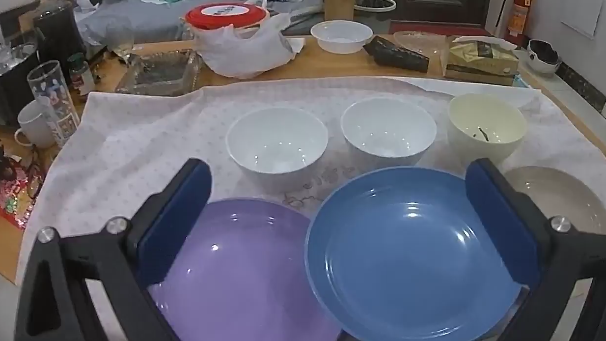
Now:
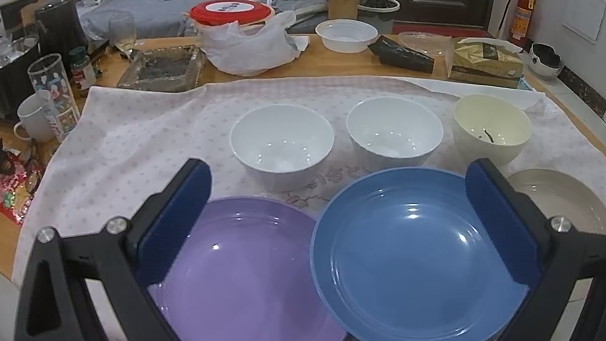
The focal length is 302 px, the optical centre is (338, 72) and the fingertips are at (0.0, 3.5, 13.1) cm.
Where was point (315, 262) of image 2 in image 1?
[310, 262]
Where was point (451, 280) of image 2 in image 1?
[446, 280]
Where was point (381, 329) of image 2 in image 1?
[377, 328]
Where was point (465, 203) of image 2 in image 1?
[464, 203]
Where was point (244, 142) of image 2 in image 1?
[241, 145]
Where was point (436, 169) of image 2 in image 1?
[432, 169]
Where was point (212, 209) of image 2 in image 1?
[211, 210]
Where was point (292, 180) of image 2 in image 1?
[288, 180]
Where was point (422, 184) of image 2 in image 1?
[418, 184]
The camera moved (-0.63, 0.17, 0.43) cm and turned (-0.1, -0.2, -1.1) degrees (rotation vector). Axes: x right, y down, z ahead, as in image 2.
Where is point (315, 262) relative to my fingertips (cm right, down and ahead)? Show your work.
Same point in image 1: (310, 262)
Lens distortion: too large to triangulate
Depth ≈ 20.2 cm
Right of the camera ≈ -1.8 cm
Down from the camera ≈ 14.9 cm
From the fingertips = (right, down, depth) - fingertips = (-1.8, 14.9, 20.2) - (0.0, 3.5, 13.1) = (-1.8, 11.4, 7.1) cm
Would the fingertips close on that exact spot? no
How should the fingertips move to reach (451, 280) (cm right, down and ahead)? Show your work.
Same point in image 1: (446, 280)
Lens distortion: too large to triangulate
Depth ≈ 21.1 cm
Right of the camera ≈ 10.2 cm
Down from the camera ≈ 18.8 cm
From the fingertips = (right, down, depth) - fingertips = (10.2, 18.8, 21.1) - (0.0, 3.5, 13.1) = (10.2, 15.3, 8.0) cm
Would the fingertips close on that exact spot? no
